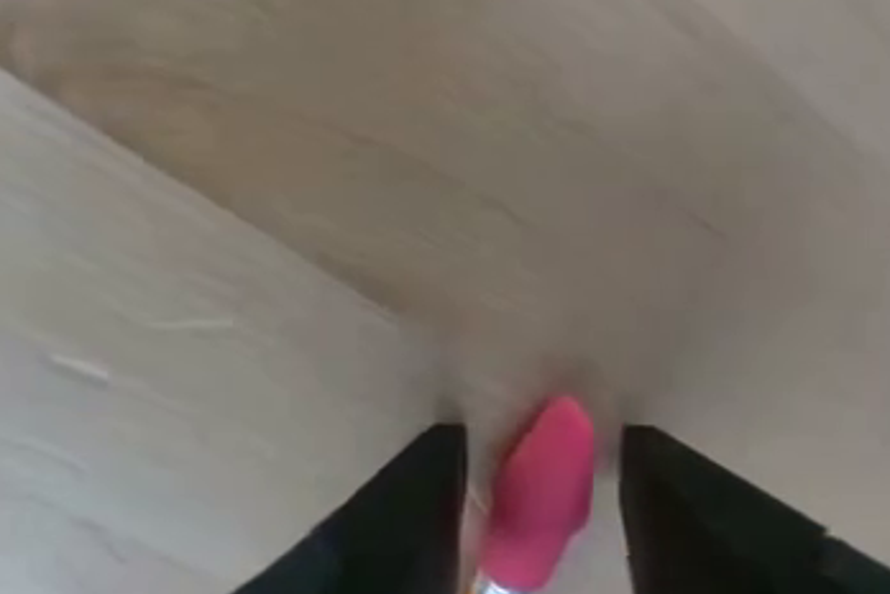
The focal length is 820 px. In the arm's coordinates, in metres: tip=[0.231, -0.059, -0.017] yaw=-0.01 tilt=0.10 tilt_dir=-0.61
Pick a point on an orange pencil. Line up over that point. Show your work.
Orange pencil: pixel (517, 549)
Going straight down, the gripper lands at: (543, 461)
Gap right in the image: about -0.004 m
Gap up in the image: about -0.007 m
Image right, in the arm's axes = (cos(yaw), sin(yaw)) = (cos(-0.01), sin(-0.01)) = (1.000, -0.010)
Image up, in the arm's axes = (-sin(yaw), cos(yaw)) = (0.010, 1.000)
Move = gap right * image right + gap up * image up = -0.004 * (1.000, -0.010) + (-0.007) * (0.010, 1.000) = (-0.004, -0.007) m
Target = tip + move = (0.231, -0.059) + (-0.004, -0.007) = (0.227, -0.066) m
Length of the move = sqrt((-0.004)^2 + (-0.007)^2) = 0.008 m
Already lined up (within 0.02 m)? 0.008 < 0.02, so yes
